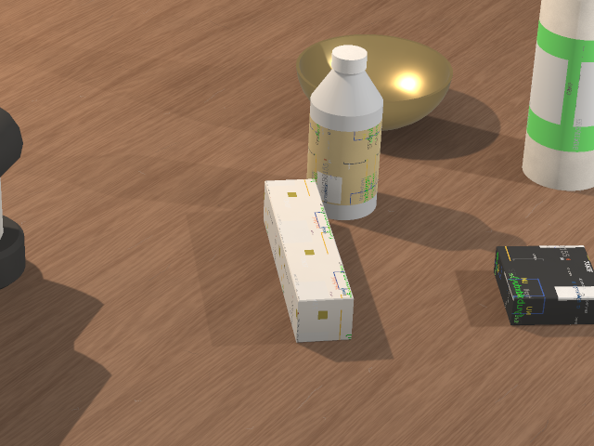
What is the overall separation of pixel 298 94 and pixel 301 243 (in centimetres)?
35.1

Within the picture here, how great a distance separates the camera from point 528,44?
1933 millimetres

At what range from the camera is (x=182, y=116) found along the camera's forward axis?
5.778 feet

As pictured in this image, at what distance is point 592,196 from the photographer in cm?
165.8

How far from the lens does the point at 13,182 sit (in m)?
1.639

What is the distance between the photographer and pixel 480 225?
1606 millimetres

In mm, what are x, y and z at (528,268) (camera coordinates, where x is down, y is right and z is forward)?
(37, 189, 1498)

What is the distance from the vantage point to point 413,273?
153.4 cm

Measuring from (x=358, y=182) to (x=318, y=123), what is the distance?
6.4 centimetres

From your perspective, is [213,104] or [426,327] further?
[213,104]

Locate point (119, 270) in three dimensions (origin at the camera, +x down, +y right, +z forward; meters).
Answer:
(0.040, -0.147, 1.520)

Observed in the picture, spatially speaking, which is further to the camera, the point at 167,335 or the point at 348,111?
the point at 348,111

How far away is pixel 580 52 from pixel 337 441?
0.459m

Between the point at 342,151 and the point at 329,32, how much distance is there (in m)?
0.396

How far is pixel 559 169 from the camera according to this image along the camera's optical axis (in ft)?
5.432

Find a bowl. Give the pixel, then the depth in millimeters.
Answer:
(388, 72), 1818 millimeters

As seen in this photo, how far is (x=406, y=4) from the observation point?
6.595 ft

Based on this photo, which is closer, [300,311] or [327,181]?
[300,311]
